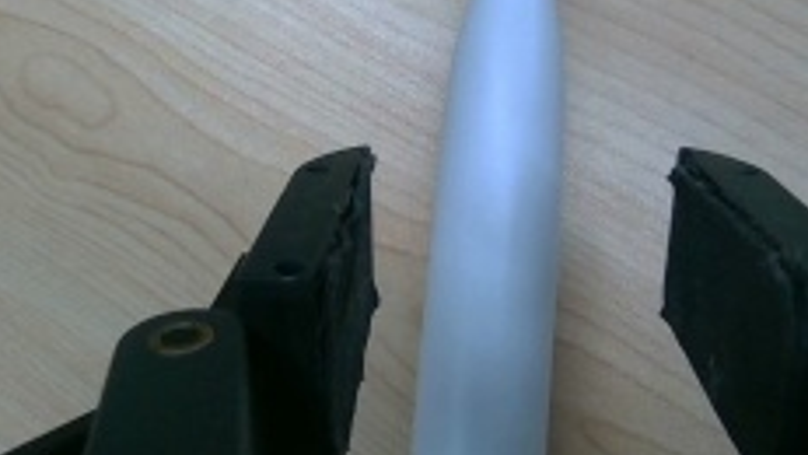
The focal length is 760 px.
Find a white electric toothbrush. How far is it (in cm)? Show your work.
Location: (498, 173)
Edge pixels: (444, 155), (562, 162)
Span in the image = √((562 − 444)² + (162 − 155)²) = 118 px
Physical span ≈ 2.3 cm
Distance from the camera = focal length × physical span / span in the image = 760 × 2.3 / 118 = 14.8 cm
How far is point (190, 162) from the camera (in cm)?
16.6
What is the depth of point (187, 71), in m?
0.169
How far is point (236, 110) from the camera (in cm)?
16.7
